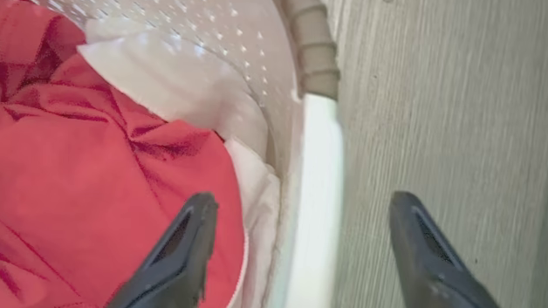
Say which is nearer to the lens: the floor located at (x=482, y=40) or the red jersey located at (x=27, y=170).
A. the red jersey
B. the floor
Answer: A
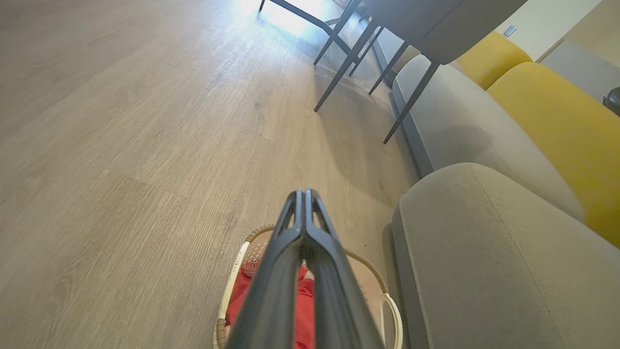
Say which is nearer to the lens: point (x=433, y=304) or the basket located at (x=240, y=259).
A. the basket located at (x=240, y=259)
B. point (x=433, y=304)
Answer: A
